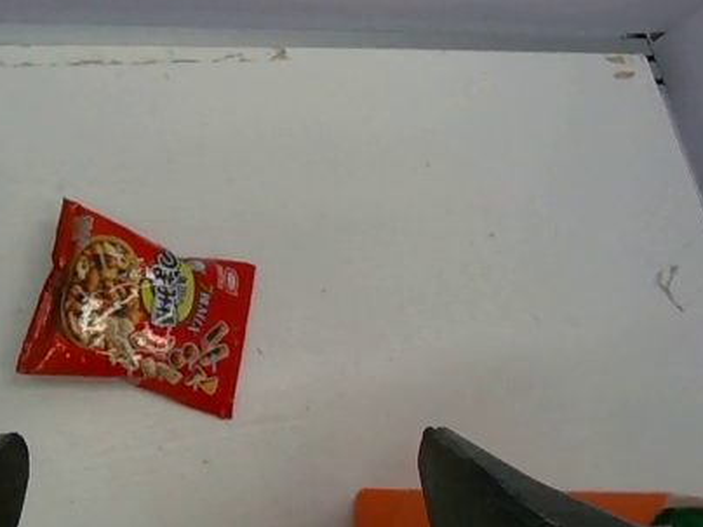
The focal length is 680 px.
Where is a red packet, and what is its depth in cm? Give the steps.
Position in the image: (136, 312)
Opposite edges: (45, 286), (244, 330)
Apparent size = √((244 − 45)² + (330 − 286)²) = 204 px
Real size ≈ 13.7 cm
Distance = focal length × real size / apparent size = 680 × 13.7 / 204 = 45.7 cm
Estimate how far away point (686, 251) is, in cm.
68.0
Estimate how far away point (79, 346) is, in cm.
41.4
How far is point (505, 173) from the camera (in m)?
0.623
